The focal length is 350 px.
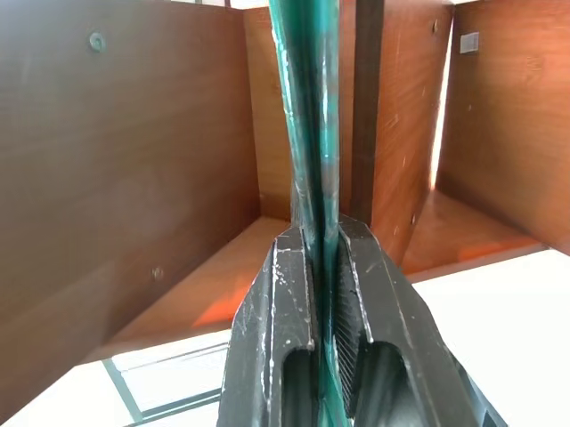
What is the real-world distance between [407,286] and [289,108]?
4.2cm

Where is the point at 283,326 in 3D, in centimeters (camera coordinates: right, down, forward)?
(0.0, 2.0, 6.2)

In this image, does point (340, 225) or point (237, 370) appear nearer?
point (237, 370)

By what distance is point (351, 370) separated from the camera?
0.067 metres

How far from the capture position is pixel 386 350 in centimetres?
6.0

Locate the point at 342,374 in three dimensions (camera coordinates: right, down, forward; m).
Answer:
(0.012, 0.033, 0.072)

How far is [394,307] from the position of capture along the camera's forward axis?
0.064 meters

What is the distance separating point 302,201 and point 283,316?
0.96 inches

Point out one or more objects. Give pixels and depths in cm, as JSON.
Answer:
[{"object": "thin book", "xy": [307, 107], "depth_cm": 6.8}]

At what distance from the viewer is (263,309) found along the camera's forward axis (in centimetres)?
6.6

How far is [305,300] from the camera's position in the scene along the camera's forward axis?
0.066 meters

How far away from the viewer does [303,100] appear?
0.222ft

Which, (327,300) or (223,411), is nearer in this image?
(223,411)

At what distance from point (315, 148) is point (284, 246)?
2.3 centimetres

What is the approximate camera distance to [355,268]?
0.231 ft

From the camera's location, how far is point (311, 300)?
0.066 m
